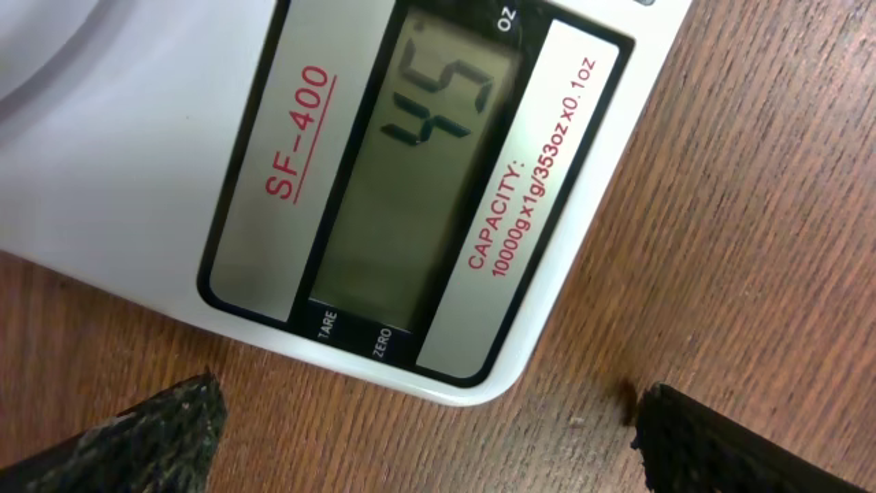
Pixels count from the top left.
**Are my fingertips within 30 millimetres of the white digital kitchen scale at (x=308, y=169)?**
No

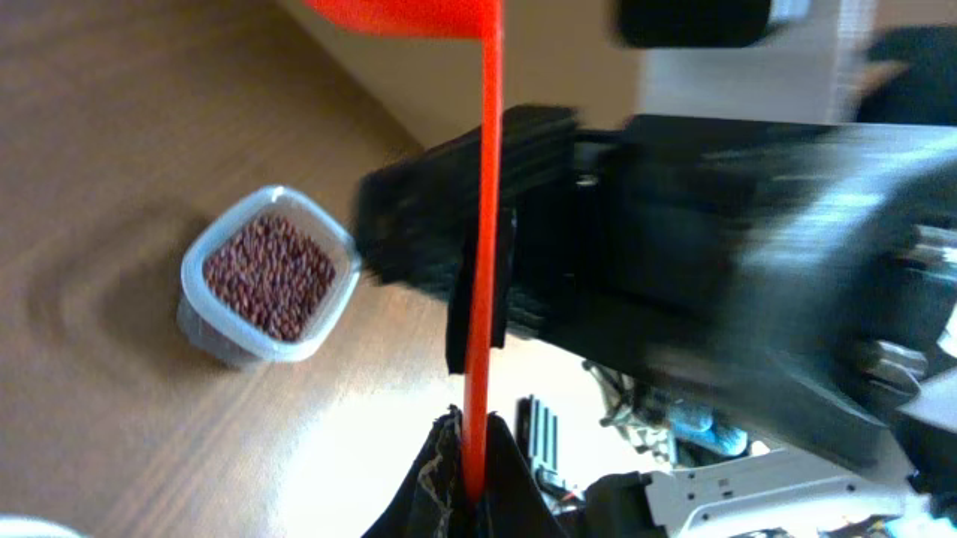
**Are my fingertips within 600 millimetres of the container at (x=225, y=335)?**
Yes

